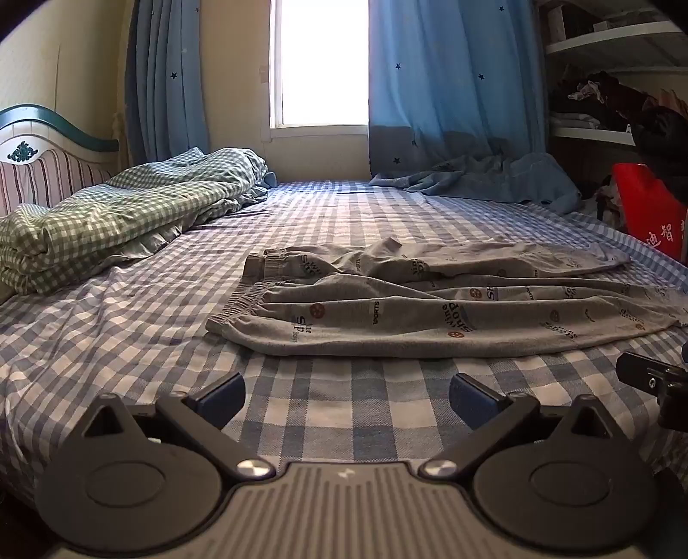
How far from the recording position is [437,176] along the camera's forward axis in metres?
1.180

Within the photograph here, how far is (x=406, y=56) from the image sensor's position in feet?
3.920

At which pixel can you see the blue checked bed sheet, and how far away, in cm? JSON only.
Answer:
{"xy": [344, 413], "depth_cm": 22.0}

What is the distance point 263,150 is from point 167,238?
0.957 m

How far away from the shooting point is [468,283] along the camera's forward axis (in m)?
0.401

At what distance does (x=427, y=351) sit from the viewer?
10.78 inches

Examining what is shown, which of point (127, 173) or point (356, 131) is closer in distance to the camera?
point (127, 173)

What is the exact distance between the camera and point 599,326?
304mm

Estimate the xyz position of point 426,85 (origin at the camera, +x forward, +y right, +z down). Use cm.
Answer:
(124.1, 37.4, -100.7)

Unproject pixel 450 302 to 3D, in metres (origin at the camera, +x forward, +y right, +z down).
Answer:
(0.321, 0.107, 0.005)

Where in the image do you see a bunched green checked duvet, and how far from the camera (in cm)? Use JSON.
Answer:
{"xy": [120, 215], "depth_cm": 52.7}

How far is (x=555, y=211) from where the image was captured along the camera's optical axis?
3.055 feet

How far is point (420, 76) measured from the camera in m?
1.224

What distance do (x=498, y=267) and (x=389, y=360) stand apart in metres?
0.252

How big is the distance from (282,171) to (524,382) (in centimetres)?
147.3

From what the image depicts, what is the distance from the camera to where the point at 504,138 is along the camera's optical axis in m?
1.356

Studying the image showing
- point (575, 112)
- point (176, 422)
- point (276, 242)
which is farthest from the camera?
point (575, 112)

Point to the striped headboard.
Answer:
(47, 168)

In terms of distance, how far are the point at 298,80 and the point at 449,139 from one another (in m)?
0.812
